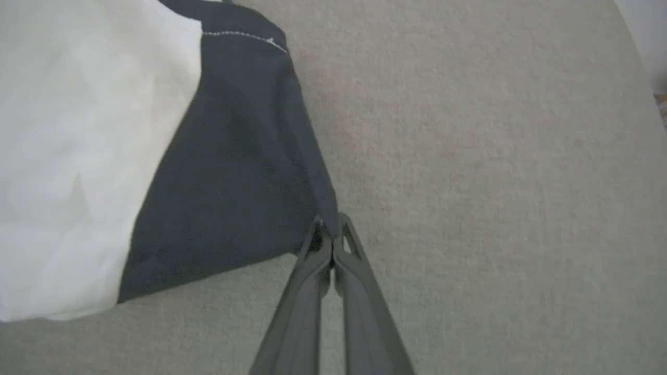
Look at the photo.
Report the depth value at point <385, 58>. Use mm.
approx. 196 mm
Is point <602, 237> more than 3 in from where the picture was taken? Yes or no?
yes
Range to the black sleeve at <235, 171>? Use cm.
approx. 15.0 cm
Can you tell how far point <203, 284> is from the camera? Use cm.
approx. 14.4 cm
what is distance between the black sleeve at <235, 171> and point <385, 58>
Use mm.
approx. 141 mm
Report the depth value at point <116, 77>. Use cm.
approx. 14.8 cm
